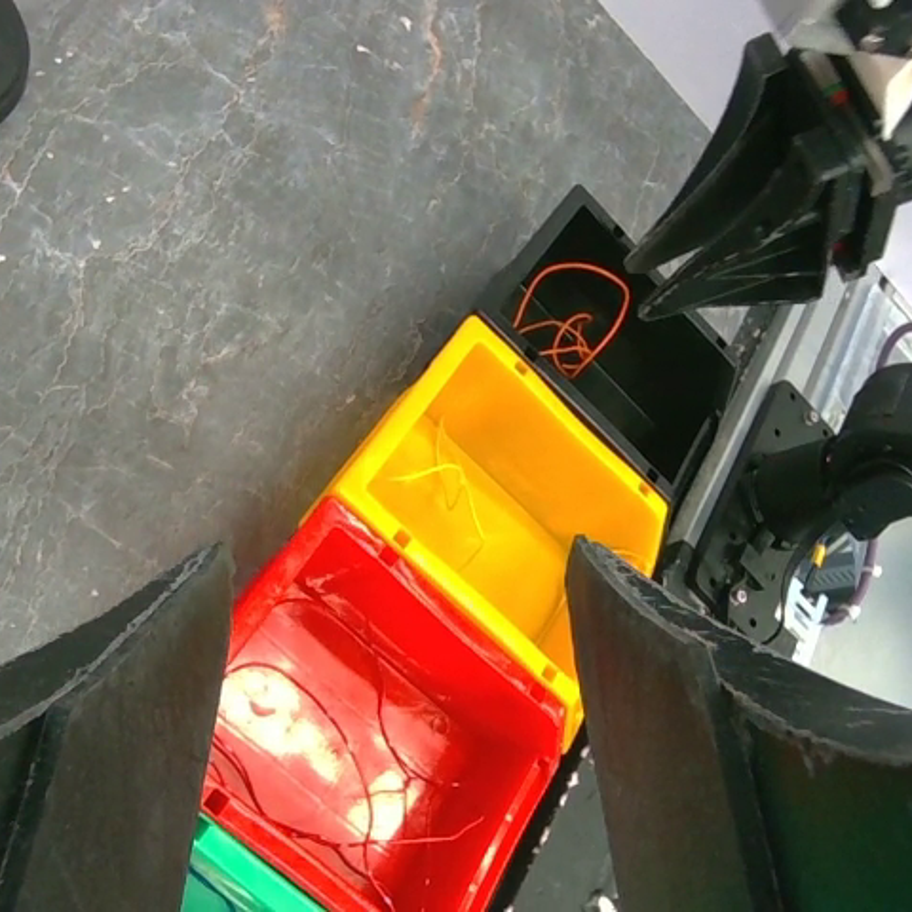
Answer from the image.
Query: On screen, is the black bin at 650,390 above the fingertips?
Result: yes
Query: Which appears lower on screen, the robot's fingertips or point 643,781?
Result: point 643,781
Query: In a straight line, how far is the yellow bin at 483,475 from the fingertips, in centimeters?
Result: 31.2
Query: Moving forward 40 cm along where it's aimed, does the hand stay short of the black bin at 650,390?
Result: no
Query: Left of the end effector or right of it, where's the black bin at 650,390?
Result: right
